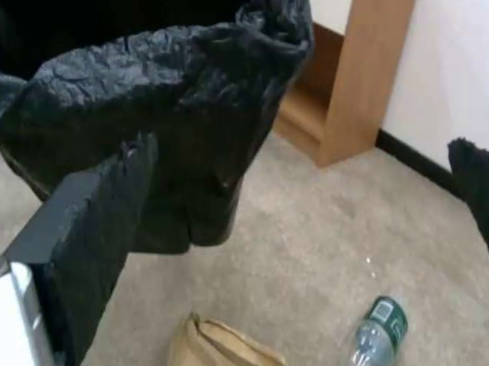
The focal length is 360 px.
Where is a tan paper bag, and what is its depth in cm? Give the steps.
Location: (207, 349)
Edges: (170, 344), (271, 349)
Size in the image = √((271 - 170)² + (349 - 344)²) = 101 px
True size ≈ 12.7 cm
Distance from the camera = focal length · true size / size in the image = 360 · 12.7 / 101 = 45.3 cm
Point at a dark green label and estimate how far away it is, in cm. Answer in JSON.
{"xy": [385, 312], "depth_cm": 52.3}
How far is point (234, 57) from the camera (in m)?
0.18
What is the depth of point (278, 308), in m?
0.57
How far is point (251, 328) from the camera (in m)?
0.53
